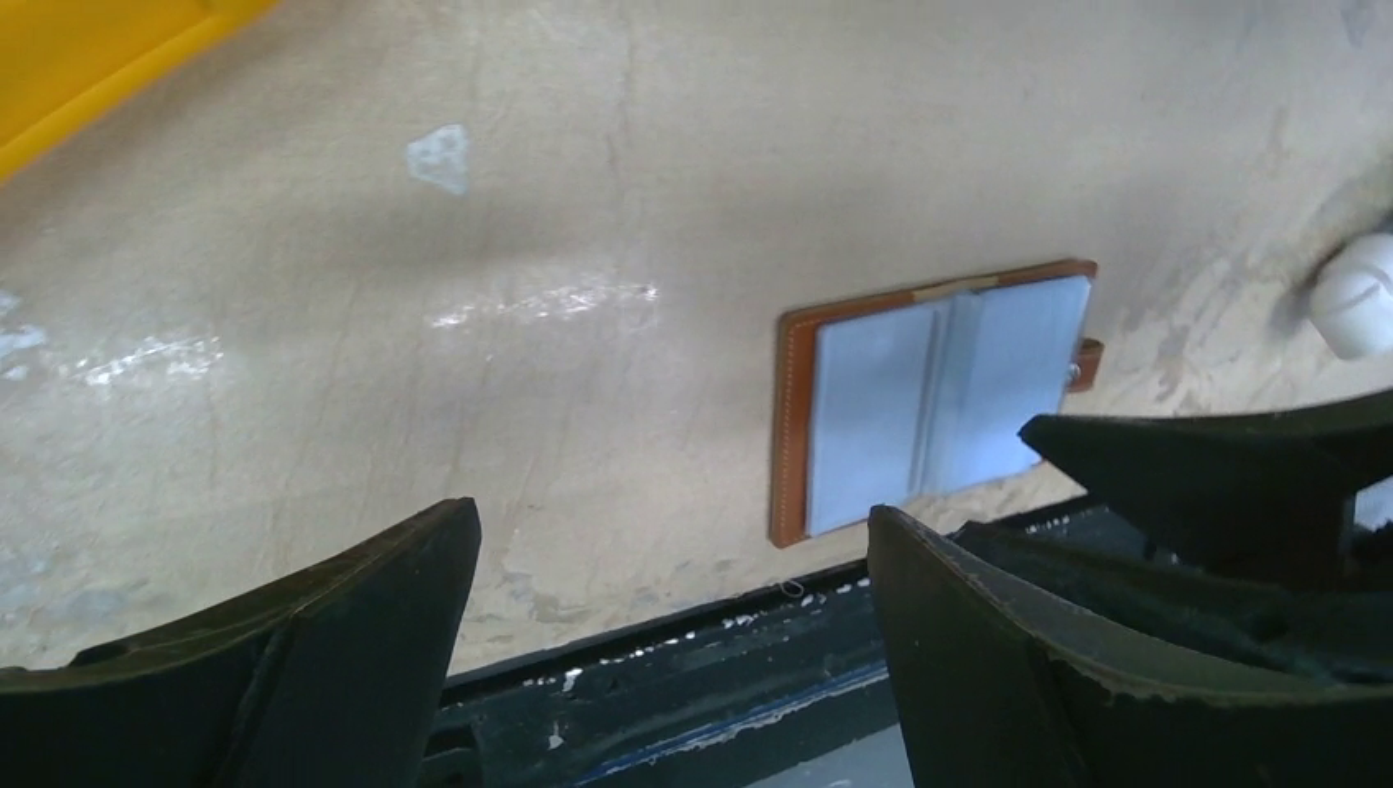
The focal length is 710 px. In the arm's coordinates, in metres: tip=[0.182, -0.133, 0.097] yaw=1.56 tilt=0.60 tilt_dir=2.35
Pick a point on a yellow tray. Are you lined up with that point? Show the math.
Yellow tray: pixel (89, 50)
Going straight down, the gripper lands at: (555, 369)
Offset right in the image: about -0.082 m
Offset up in the image: about 0.087 m
Image right, in the arm's axes = (cos(yaw), sin(yaw)) = (cos(1.56), sin(1.56)) = (0.011, 1.000)
Image up, in the arm's axes = (-sin(yaw), cos(yaw)) = (-1.000, 0.011)
Move = offset right * image right + offset up * image up = -0.082 * (0.011, 1.000) + 0.087 * (-1.000, 0.011) = (-0.088, -0.081) m
Target = tip + move = (0.182, -0.133) + (-0.088, -0.081) = (0.094, -0.214) m
Distance to move = sqrt((-0.088)^2 + (-0.081)^2) = 0.120 m
Lined up (within 0.02 m)? 0.120 >= 0.02, so no
